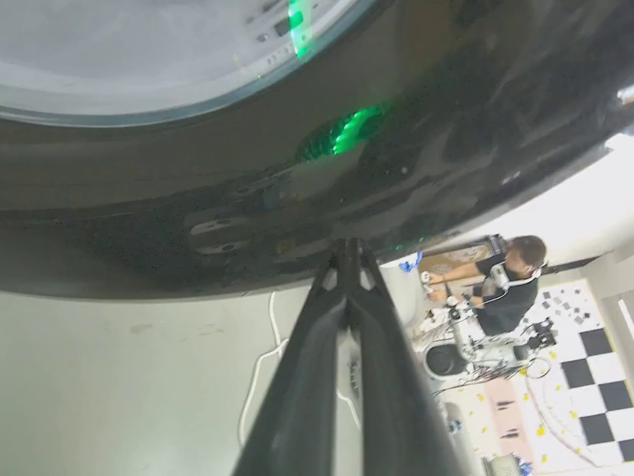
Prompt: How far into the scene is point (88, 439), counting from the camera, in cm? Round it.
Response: 50 cm

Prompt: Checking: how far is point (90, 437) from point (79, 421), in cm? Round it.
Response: 3 cm

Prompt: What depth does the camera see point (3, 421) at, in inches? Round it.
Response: 16 in

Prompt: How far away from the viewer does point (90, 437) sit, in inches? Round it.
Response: 20 in

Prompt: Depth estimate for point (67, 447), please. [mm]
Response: 468 mm

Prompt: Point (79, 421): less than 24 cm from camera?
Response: No

